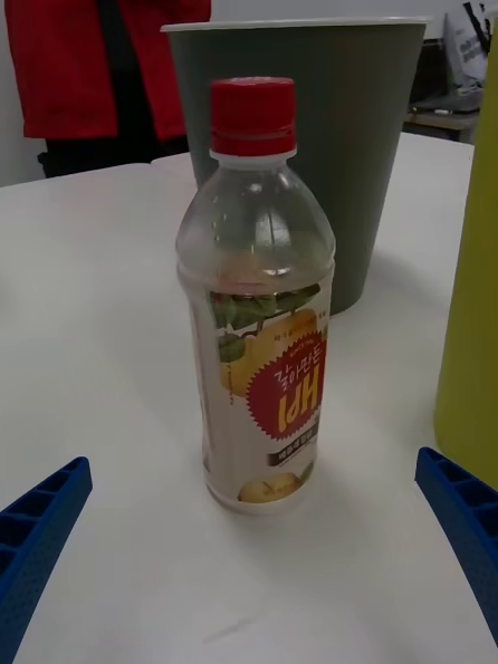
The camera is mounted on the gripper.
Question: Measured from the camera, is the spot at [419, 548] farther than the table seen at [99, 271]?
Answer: No

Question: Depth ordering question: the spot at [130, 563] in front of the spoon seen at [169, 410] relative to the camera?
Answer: This image doesn't seem to have a spoon in it.

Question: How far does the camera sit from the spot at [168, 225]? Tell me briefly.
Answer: Somewhere near 627 millimetres.

